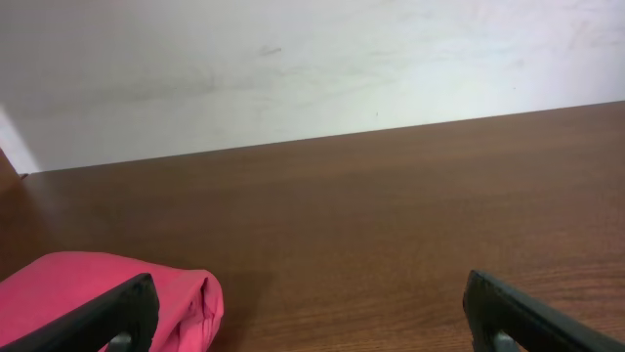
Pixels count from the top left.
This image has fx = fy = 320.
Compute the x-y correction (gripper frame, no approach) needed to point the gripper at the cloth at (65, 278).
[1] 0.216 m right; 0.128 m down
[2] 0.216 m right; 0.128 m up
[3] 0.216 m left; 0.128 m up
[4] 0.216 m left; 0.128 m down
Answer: 4
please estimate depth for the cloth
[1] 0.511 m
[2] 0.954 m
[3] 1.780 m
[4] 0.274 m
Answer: 4
